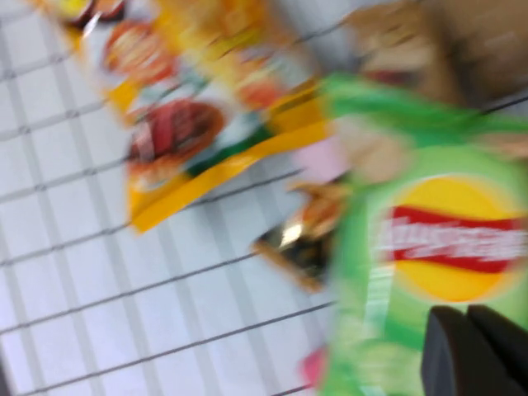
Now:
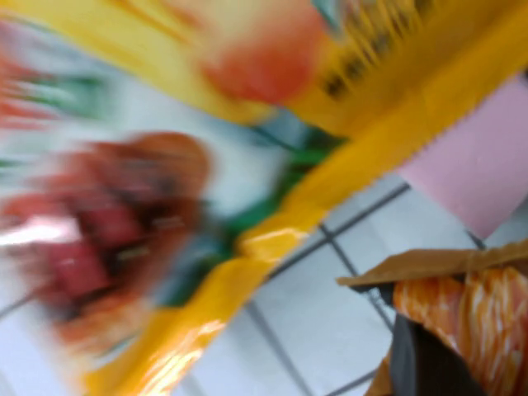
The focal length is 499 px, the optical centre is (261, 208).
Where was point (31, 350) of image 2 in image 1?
[81, 207]
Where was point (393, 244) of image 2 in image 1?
[290, 200]
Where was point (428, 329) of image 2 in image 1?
on the gripper
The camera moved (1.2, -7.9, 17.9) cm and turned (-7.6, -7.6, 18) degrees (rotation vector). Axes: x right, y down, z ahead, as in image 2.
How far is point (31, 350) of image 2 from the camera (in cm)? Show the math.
Same point in image 1: (81, 207)
Lens distortion: small
With the camera's turn undone = (81, 207) rotated by (7.6, 7.6, -18) degrees = (150, 187)
Parallax in y = 187 - 350 = -163 px
Pixels from centre = 187 - 208 = -21 px
Depth = (focal length * move down - pixels from centre * move ahead) / parallax = (499 * (-7.9) - (-21) * 17.9) / (-163) = (-3942.1 - (-375.9)) / (-163) = -3566.2 / (-163) = 21.9 cm
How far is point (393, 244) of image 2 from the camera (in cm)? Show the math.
Same point in image 1: (290, 200)
Lens distortion: small
With the camera's turn undone = (290, 200) rotated by (7.6, 7.6, -18) degrees = (343, 114)
Parallax in y = 114 - 244 = -130 px
Pixels from centre = 114 - 208 = -94 px
Depth = (focal length * move down - pixels from centre * move ahead) / parallax = (499 * (-7.9) - (-94) * 17.9) / (-130) = (-3942.1 - (-1682.6)) / (-130) = -2259.5 / (-130) = 17.4 cm
